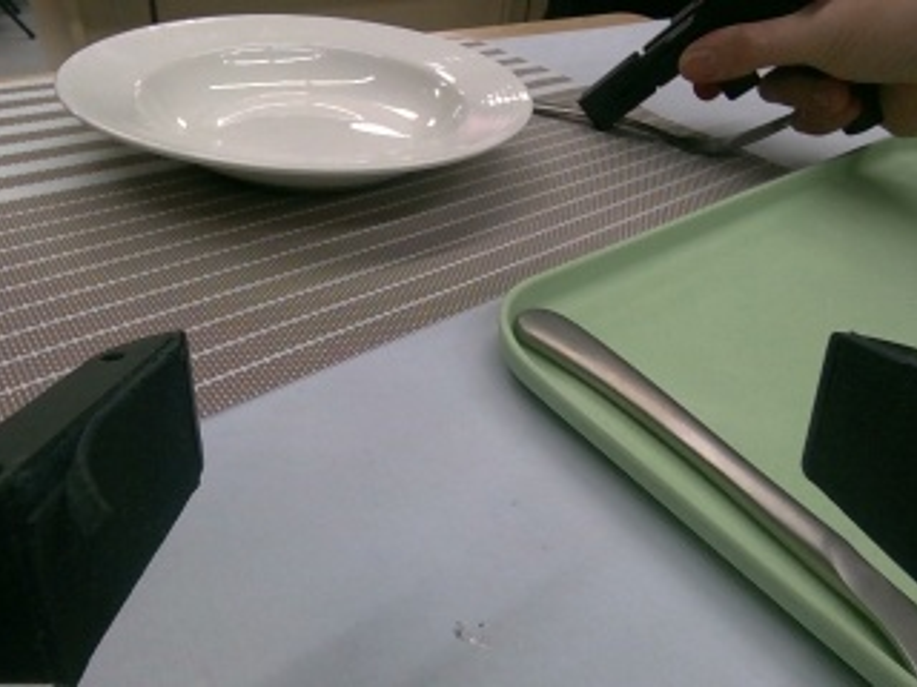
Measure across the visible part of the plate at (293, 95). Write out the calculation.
Actual size: about 19.9 cm
Opposite edges: (61, 101), (531, 101)
Size in the image = 531 - 61 = 470 px
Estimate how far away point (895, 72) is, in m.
0.280
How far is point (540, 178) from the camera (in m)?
0.310
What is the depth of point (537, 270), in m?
0.246
